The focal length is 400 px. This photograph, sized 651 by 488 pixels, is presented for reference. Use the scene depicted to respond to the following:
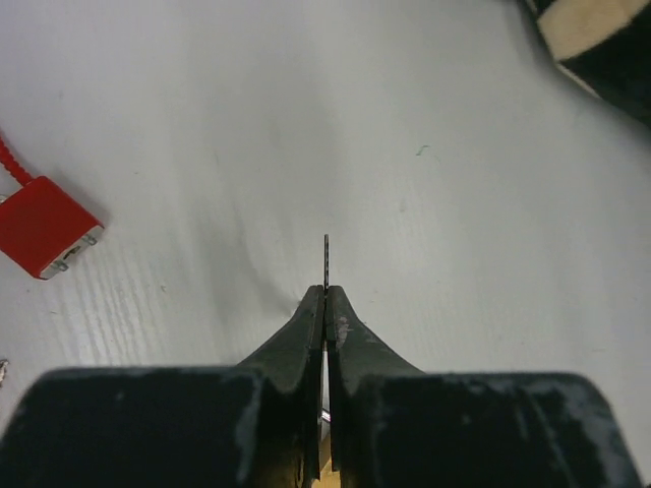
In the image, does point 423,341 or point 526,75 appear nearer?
point 423,341

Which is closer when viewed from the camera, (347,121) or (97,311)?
(97,311)

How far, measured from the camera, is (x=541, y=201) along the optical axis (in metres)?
0.276

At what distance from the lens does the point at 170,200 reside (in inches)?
7.69

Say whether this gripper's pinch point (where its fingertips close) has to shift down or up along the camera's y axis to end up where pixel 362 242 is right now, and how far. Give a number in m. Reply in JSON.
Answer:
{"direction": "up", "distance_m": 0.020}

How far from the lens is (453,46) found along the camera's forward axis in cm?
24.9

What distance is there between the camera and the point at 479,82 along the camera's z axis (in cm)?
25.6

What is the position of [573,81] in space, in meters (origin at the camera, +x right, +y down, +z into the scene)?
(0.174, -0.117, 0.283)

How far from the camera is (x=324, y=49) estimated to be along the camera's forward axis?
0.221 meters

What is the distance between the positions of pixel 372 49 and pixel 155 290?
0.179m

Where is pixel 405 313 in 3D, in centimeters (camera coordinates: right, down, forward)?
(4.5, 4.3, 24.1)

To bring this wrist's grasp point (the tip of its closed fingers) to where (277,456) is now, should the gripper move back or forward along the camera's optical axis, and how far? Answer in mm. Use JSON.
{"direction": "back", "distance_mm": 102}

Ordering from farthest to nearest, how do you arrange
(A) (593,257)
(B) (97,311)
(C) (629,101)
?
(A) (593,257) > (C) (629,101) > (B) (97,311)

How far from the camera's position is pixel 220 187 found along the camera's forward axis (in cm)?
20.3

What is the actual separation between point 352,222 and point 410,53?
109mm

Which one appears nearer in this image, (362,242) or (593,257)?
(362,242)

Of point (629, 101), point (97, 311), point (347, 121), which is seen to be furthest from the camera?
point (629, 101)

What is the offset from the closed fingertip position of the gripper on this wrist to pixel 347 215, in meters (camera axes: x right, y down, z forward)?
(0.011, -0.035, 0.078)

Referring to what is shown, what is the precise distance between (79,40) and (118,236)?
0.092 m

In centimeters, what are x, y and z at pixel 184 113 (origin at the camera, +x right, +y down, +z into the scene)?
(-7.3, -6.5, 19.7)

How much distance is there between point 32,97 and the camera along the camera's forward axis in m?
0.175

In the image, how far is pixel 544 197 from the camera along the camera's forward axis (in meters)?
0.277

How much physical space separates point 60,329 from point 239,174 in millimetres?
111

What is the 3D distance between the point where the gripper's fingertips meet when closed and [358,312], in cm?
8.6

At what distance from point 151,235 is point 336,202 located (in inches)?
3.86

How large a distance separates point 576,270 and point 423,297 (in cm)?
13.1

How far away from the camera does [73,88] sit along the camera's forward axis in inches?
7.10
